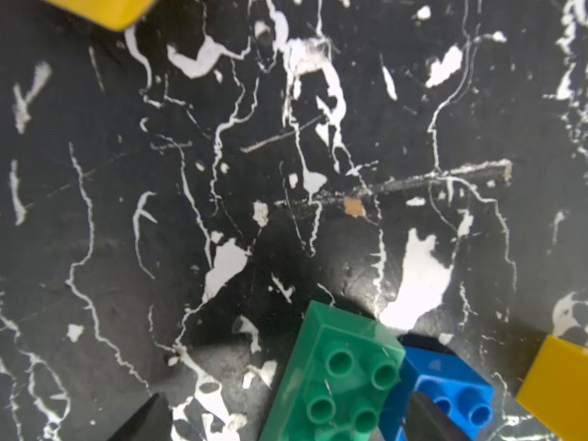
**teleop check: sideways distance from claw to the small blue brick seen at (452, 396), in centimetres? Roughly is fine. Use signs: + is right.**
6

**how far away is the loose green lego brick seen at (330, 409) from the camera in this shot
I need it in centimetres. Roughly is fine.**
9

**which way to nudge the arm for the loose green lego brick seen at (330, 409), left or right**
right

